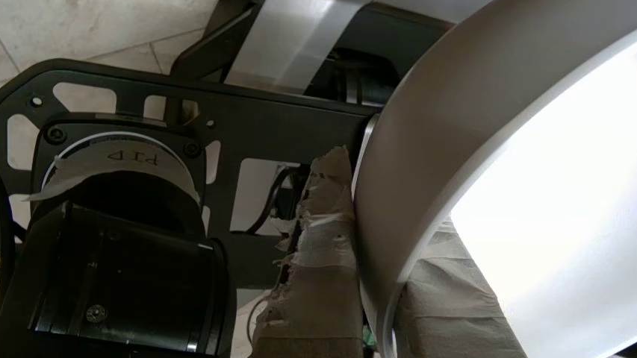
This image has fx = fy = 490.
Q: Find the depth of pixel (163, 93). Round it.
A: 31 centimetres.
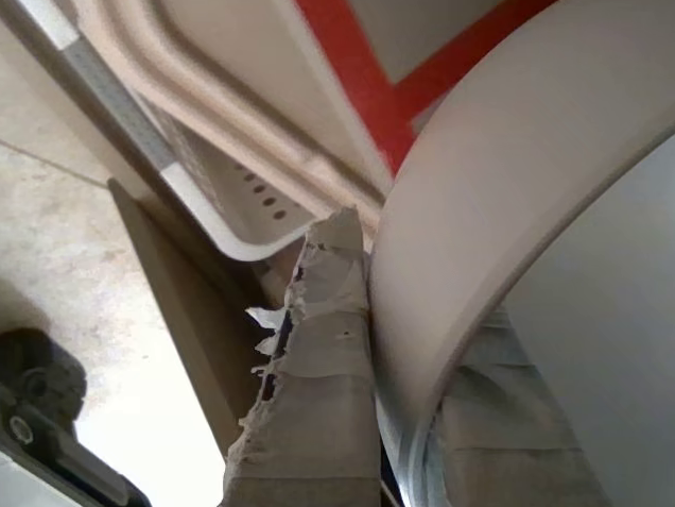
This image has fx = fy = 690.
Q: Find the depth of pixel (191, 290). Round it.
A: 48 centimetres.
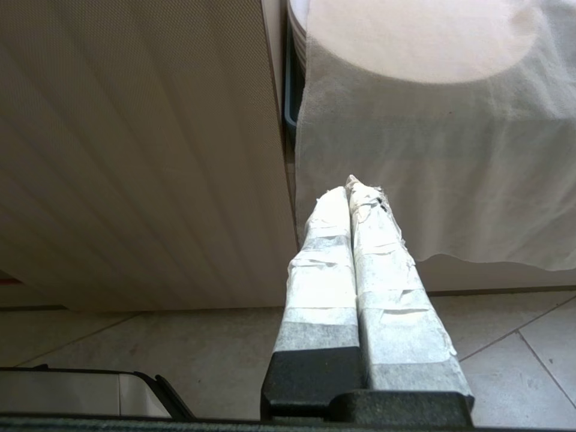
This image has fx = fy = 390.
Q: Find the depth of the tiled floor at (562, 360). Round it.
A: 65 centimetres.
